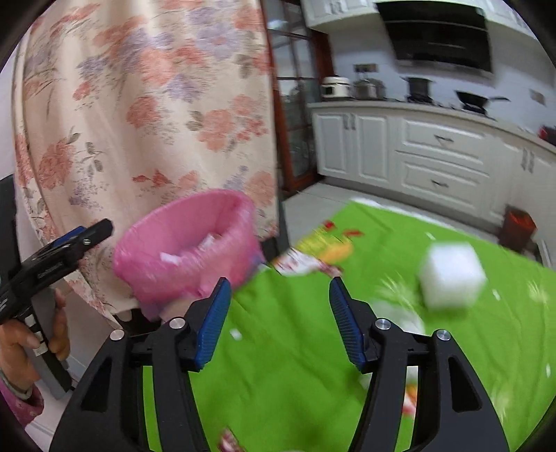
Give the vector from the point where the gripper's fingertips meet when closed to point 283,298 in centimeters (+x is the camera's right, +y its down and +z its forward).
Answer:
(0.4, 4.6, 12.1)

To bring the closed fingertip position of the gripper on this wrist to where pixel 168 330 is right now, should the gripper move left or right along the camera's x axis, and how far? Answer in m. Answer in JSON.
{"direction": "left", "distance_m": 0.044}

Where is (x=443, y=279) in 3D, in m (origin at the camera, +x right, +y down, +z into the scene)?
(0.167, 0.050, 0.167)

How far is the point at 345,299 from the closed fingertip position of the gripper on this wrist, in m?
0.05

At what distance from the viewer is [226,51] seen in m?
0.41

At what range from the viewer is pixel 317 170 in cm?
213.7

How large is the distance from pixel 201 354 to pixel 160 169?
1.451 ft

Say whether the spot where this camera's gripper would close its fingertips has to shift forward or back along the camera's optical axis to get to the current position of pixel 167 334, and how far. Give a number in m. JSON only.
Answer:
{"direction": "back", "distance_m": 0.063}

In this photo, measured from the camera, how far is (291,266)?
295mm

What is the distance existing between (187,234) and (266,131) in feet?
1.20

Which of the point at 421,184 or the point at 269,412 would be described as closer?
the point at 269,412

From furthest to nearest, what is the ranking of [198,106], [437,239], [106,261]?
[198,106]
[106,261]
[437,239]

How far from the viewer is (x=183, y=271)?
20.8cm

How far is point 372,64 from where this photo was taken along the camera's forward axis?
1.45 m

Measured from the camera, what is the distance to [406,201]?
1488 mm

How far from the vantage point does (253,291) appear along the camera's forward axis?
26.7 cm

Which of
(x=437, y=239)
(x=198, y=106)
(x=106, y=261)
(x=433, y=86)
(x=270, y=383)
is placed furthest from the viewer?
(x=433, y=86)

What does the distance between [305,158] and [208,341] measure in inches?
87.08

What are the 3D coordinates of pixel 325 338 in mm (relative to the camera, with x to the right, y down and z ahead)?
(47, 111, 196)

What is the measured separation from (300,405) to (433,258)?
0.658 ft

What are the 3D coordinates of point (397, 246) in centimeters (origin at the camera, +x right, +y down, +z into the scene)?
(17.6, 2.5, 28.7)

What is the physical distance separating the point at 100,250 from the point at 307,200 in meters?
1.66

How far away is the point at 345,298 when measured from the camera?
94 mm

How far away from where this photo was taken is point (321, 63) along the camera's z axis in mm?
1700

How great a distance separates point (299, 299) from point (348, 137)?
5.462ft

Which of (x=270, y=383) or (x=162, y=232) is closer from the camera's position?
(x=270, y=383)

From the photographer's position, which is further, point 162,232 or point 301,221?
point 301,221
